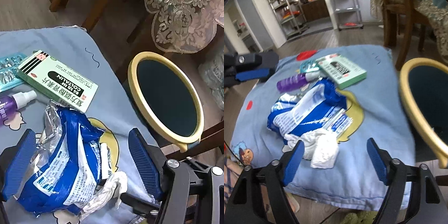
**Taking depth into account, what's the distance between the blue-and-white foil wrapper seen at x=63, y=156 and the green medicine box seen at x=57, y=79? Measure in mm.**
123 millimetres.

**If I'm looking through this camera, how far away is the green medicine box seen at x=57, y=79? Measure in mm.**
242 millimetres.

**What's the range from the camera to the spot at x=51, y=97? Measure in mm.**
232 millimetres.

**What's the camera's distance to the spot at x=209, y=25? Measure in mm.**
341 millimetres.

**How far is it from the spot at x=206, y=118 over to the spot at x=209, y=25? Measure in mm.**
817 millimetres.

